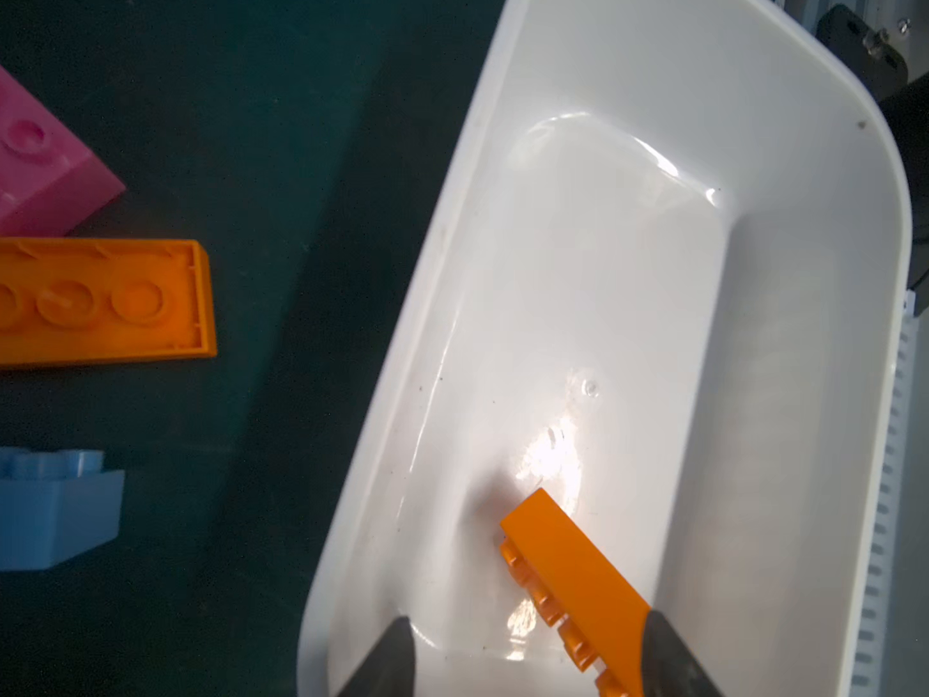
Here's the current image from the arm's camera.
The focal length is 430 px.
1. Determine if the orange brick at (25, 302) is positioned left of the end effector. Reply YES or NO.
YES
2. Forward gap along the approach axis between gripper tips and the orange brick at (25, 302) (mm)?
51 mm
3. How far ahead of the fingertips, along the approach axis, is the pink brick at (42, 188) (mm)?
61 mm
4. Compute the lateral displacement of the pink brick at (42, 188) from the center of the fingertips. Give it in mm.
Left: 123 mm
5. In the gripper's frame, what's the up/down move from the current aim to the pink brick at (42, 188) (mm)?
Up: 80 mm
